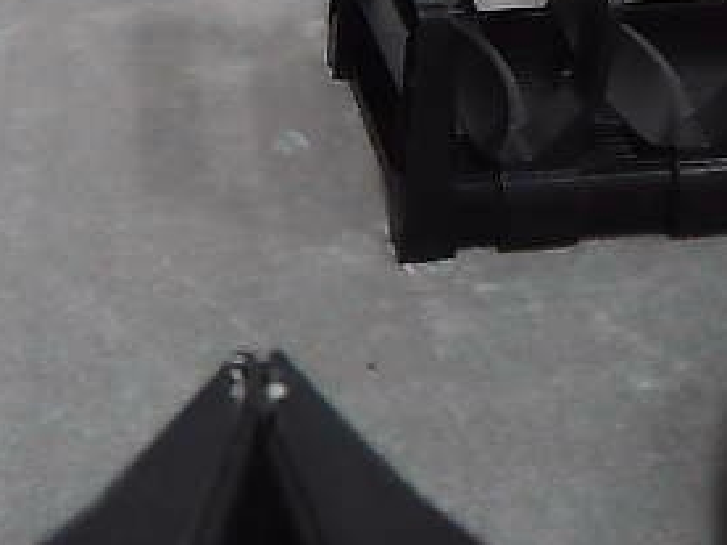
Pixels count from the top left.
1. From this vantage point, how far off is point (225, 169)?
I'd say 368 mm.
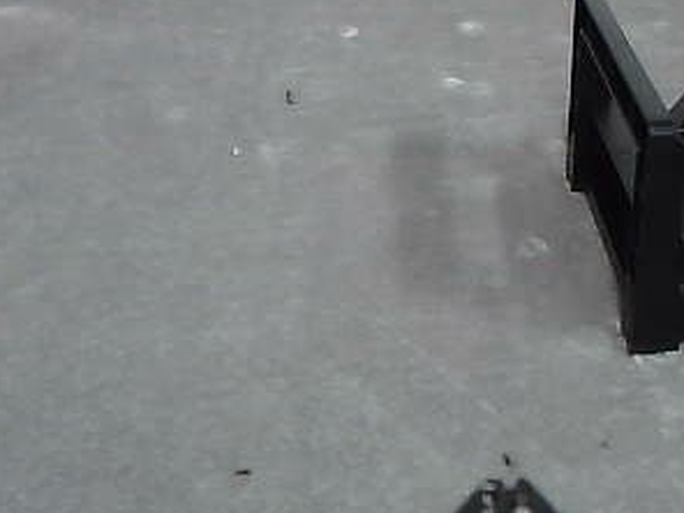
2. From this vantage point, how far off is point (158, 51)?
I'd say 545 mm.
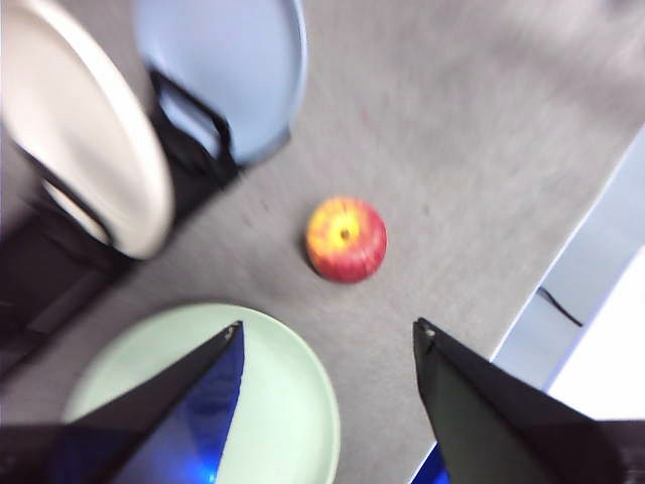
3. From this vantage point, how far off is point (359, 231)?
I'd say 382 mm.
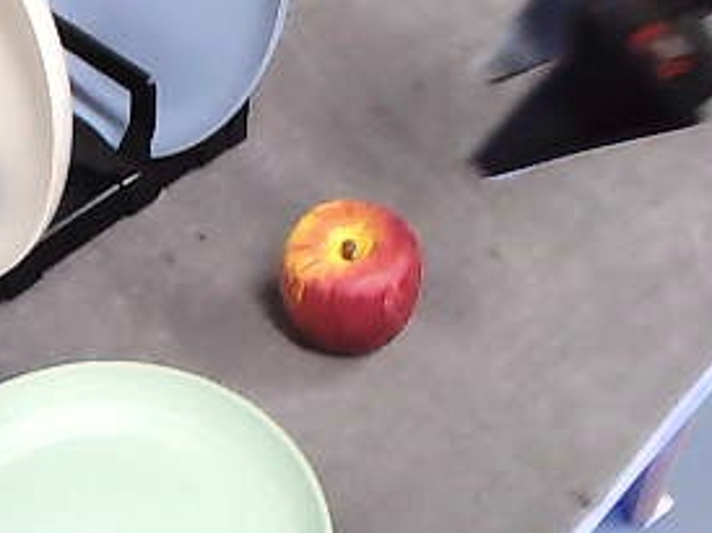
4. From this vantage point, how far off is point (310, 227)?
I'd say 583 mm.
